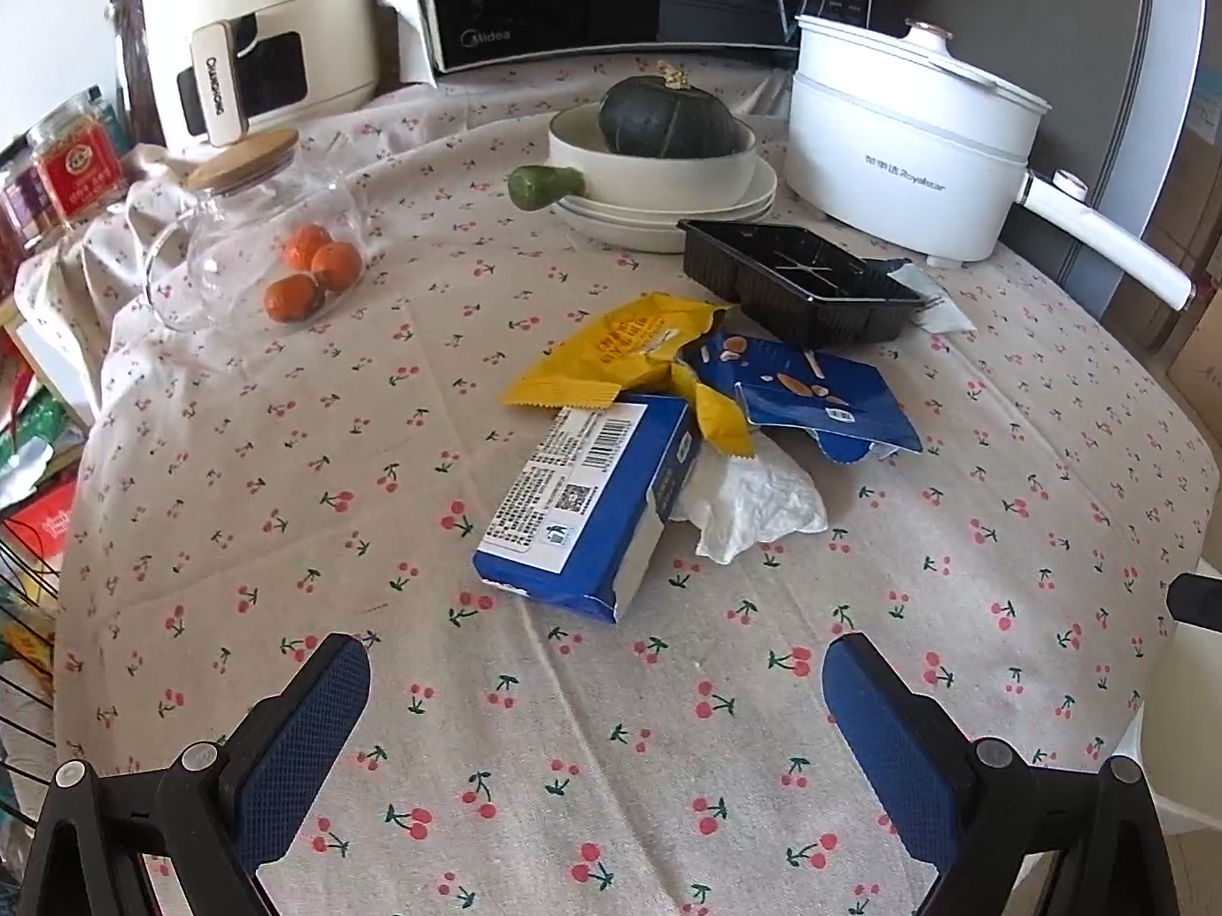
[request] How wide is the blue carton located at (573, 534) where the fingers would close on it?
[reply] 6.1 centimetres.
[request] what depth is the blue carton located at (573, 534) at
[reply] 18.9 centimetres.
[request] How much distance separates the camera from the white electric pot?
[reply] 29.3 centimetres.
